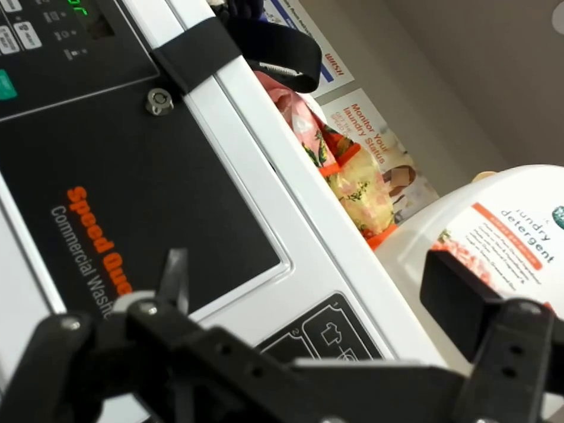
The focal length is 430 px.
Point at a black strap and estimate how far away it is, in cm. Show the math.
Pixel: (193, 55)
Edge pixels: (182, 32), (212, 75)
Span in pixels = sqrt((212 - 182)^2 + (75 - 32)^2) = 52 px
True span: about 4.1 cm
Depth = focal length * true span / span in pixels = 430 * 4.1 / 52 = 33.9 cm
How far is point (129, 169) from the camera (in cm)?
29.1
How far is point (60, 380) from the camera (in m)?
0.088
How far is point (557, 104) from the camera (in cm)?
134.7
